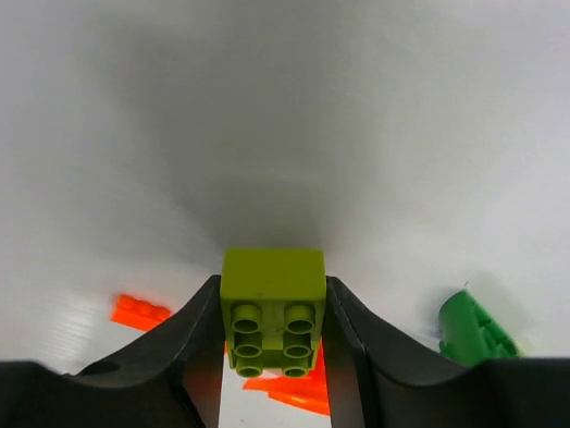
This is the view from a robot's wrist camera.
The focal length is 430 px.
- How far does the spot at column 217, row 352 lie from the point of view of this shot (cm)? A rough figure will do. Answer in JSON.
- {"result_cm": 12}
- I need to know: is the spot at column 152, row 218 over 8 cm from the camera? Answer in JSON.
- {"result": true}
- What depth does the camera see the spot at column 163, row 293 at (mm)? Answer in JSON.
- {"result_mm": 176}
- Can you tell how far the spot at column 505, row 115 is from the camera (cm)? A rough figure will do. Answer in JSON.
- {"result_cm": 12}
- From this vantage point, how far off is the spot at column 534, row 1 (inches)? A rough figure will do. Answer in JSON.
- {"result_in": 4}
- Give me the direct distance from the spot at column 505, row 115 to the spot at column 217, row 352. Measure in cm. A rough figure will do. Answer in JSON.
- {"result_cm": 10}
